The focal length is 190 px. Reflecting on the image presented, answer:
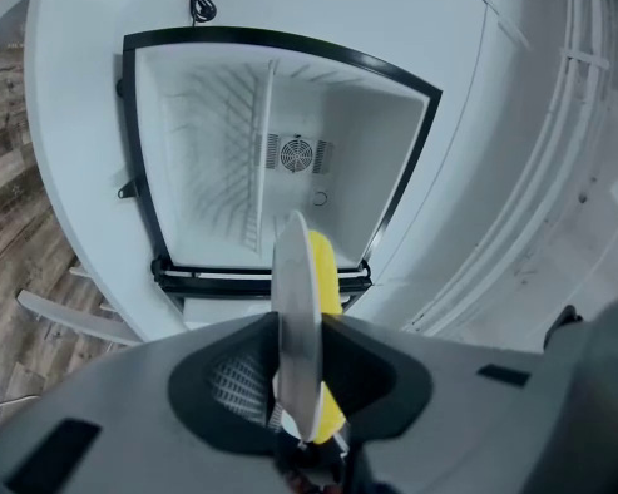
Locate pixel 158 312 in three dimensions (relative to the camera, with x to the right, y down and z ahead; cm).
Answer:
(-32.8, 15.5, 34.5)

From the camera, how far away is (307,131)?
15.59 inches

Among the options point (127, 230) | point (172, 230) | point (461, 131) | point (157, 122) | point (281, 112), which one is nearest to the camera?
point (157, 122)

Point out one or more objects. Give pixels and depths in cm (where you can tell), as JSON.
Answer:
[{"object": "small round fan grille", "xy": [297, 154], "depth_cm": 42.6}, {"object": "thin wire shelf", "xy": [223, 108]}]

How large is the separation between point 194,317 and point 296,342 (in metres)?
0.33

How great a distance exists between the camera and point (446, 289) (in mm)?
1597

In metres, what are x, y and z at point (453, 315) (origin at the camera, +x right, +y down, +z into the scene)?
(1.352, 0.679, 1.530)

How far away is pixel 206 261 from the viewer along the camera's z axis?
1.174 ft

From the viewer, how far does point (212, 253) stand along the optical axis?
0.37 metres

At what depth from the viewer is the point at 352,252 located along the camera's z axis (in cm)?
44.8

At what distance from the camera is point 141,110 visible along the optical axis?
15.2 centimetres

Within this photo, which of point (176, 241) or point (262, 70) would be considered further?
point (176, 241)

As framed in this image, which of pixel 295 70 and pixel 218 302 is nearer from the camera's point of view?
pixel 295 70

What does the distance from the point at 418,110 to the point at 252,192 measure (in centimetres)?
41.6

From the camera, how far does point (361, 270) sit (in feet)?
1.47

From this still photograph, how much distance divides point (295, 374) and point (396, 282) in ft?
6.84

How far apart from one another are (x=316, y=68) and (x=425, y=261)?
2009 mm

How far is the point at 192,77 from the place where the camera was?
241 mm
